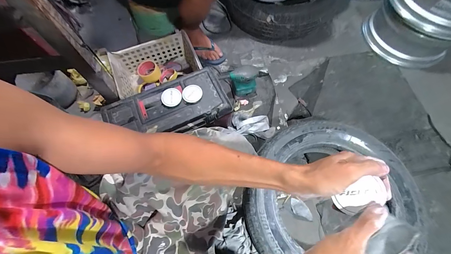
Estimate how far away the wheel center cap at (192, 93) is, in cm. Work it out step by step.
Edges: (181, 93), (202, 93)
Real size ≈ 7.1 cm
Apparent size = 202 - 181 = 21 px
Focal length ≈ 200 px
Distance from the camera = focal length * real size / apparent size = 200 * 7.1 / 21 = 67.6 cm
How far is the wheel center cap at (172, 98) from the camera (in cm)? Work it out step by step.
Edges: (160, 98), (182, 98)
Real size ≈ 7.2 cm
Apparent size = 182 - 160 = 22 px
Distance from the camera = focal length * real size / apparent size = 200 * 7.2 / 22 = 65.5 cm
